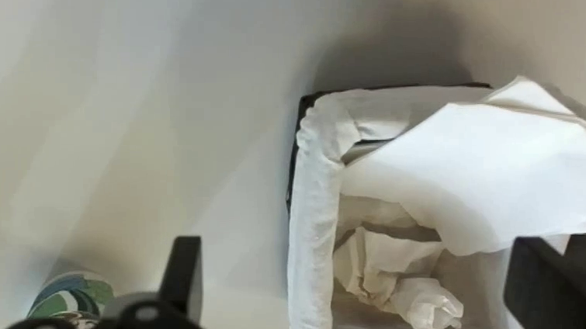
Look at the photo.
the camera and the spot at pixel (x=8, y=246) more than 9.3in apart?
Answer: Yes
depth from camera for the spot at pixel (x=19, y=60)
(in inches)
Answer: Roughly 12.0in
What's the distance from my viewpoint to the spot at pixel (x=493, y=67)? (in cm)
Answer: Roughly 37.1cm
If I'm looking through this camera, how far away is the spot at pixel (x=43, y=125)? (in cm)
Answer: Roughly 32.1cm
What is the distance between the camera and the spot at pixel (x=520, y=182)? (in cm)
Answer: Roughly 31.0cm
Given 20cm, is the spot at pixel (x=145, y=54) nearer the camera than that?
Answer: No
